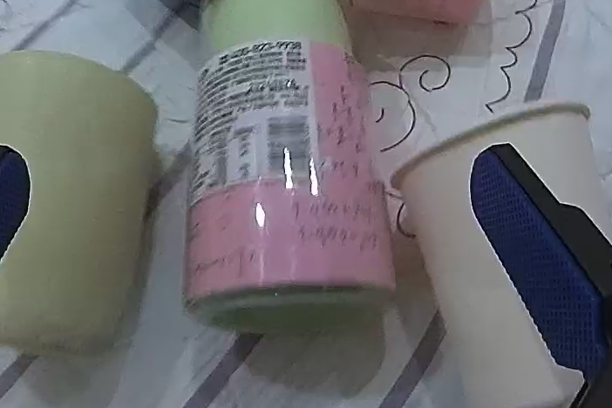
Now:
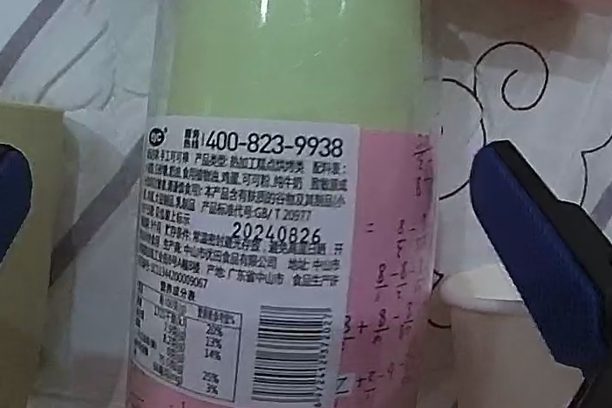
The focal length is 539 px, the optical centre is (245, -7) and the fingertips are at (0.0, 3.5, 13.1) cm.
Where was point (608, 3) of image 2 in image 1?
[467, 7]
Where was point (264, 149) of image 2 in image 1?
[261, 49]
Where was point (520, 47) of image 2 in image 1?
[427, 58]
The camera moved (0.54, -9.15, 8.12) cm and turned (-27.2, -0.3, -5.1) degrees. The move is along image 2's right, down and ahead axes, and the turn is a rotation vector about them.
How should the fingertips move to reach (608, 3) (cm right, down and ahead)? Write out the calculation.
In image 1: (467, 7)
Lens distortion: significant, but it mostly cancels in the depth
Corrected for the turn = (467, 7) rotated by (27.2, 0.3, 5.1) degrees = (503, -243)
Parallax in y = -243 - 3 = -246 px
Pixels from centre = -243 - (-7) = -236 px
Depth = (focal length × move down - pixels from centre × move ahead) / parallax = (539 × (-9.15) - (-236) × 8.12) / (-246) = (-4931.85 - (-1916.32)) / (-246) = -3015.53 / (-246) = 12.3 cm
Right of the camera ≈ 9.9 cm
Down from the camera ≈ 0.3 cm
Offset = (right, down, depth) - fingertips = (9.9, 0.3, 12.3) - (0.0, 3.5, 13.1) = (9.9, -3.2, -0.8) cm
Is that point where the fingertips would close? no
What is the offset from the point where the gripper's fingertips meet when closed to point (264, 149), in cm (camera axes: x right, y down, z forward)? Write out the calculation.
In image 1: (261, 49)
Lens distortion: small
Corrected for the turn = (261, 49) rotated by (27.2, 0.3, 5.1) degrees = (272, -215)
Parallax in y = -215 - 149 = -364 px
Pixels from centre = -215 - (-7) = -208 px
Depth = (focal length × move down - pixels from centre × move ahead) / parallax = (539 × (-9.15) - (-208) × 8.12) / (-364) = (-4931.85 - (-1688.96)) / (-364) = -3242.89 / (-364) = 8.9 cm
Right of the camera = (x - centre x) × depth / focal length = (264 - 245) × 8.9 / 539 = 0.3 cm
Down from the camera = (y - centre y) × depth / focal length = (149 - (-7)) × 8.9 / 539 = 2.6 cm
Offset = (right, down, depth) - fingertips = (0.3, 2.6, 8.9) - (0.0, 3.5, 13.1) = (0.3, -0.9, -4.2) cm
Is that point where the fingertips would close? no
